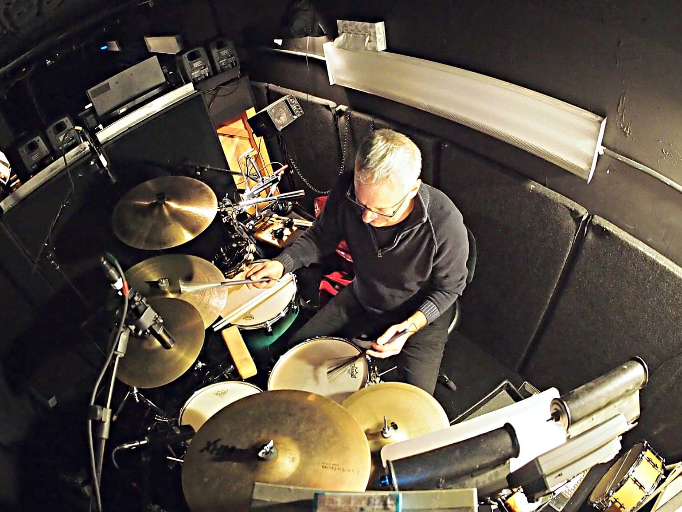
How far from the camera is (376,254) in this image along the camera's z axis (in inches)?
82.2

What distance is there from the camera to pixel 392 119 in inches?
105

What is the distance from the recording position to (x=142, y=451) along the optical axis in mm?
1942

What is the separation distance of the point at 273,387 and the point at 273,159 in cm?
186

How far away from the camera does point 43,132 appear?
2.38m

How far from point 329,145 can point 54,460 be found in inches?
85.5

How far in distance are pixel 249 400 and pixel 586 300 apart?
147 cm

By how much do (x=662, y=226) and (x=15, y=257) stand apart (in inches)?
109

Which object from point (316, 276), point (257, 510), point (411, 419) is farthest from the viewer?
point (316, 276)

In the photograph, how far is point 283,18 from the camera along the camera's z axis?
2422 millimetres

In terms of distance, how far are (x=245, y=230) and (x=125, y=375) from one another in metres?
1.15

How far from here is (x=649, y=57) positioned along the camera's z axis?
62.6 inches

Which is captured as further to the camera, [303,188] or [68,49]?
[303,188]

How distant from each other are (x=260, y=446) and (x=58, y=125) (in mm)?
1956

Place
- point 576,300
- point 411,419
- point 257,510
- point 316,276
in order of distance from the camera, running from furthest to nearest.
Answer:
point 316,276
point 576,300
point 411,419
point 257,510

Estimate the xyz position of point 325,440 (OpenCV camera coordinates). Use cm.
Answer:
(-5, 55, 146)

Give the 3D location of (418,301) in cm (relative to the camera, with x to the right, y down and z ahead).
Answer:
(34, 20, 218)

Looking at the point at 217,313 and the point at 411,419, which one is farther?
the point at 217,313

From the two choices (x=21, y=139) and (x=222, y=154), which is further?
(x=222, y=154)

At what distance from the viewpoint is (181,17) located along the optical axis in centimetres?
279

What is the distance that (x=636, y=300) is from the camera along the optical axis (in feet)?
6.45

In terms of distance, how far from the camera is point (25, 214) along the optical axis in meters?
2.42

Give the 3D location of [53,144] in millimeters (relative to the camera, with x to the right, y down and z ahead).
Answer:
(-1460, -565, 2433)
